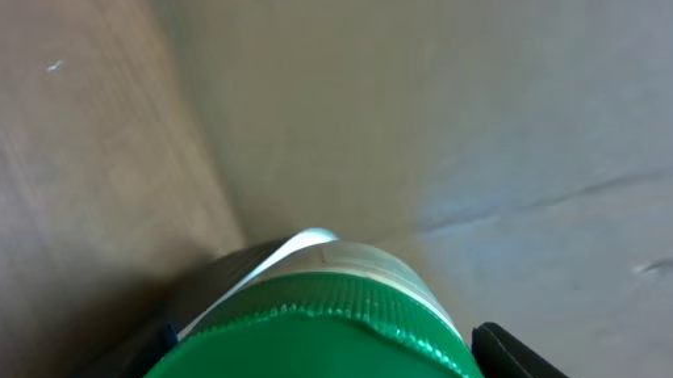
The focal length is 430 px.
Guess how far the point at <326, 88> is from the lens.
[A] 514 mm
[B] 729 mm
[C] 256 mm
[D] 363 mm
[C]
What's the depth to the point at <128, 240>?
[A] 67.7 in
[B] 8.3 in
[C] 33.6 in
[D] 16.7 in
[B]
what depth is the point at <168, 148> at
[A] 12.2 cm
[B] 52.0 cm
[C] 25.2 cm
[C]
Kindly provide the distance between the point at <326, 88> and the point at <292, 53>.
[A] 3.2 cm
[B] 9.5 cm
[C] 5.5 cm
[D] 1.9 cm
[A]
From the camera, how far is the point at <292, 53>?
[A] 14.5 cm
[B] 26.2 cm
[B]
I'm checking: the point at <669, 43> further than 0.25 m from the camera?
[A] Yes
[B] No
[B]
